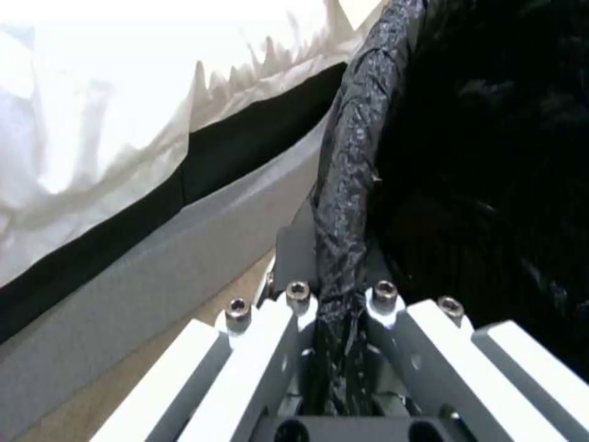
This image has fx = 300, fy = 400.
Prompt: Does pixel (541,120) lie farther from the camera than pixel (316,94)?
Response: No.

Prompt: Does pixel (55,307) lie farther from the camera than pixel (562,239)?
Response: Yes.

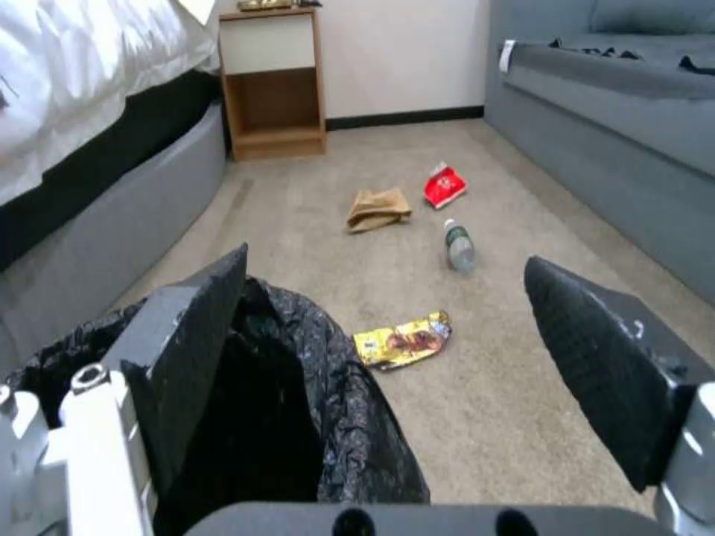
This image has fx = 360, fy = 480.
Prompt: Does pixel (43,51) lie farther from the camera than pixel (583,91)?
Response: No.

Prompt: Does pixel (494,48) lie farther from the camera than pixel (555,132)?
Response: Yes.

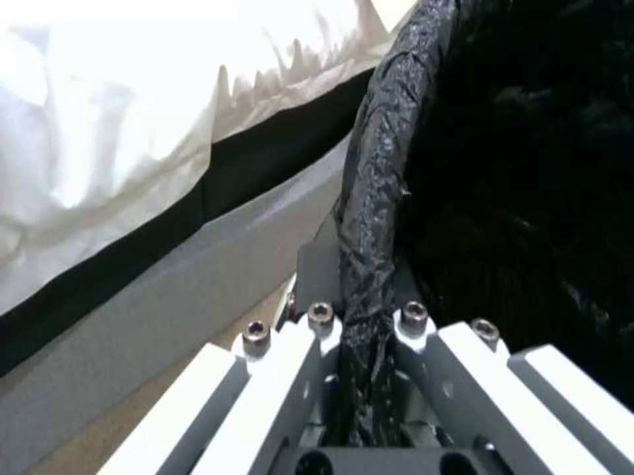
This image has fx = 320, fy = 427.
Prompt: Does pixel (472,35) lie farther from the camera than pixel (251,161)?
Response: No.

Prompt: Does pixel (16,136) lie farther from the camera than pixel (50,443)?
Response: No.

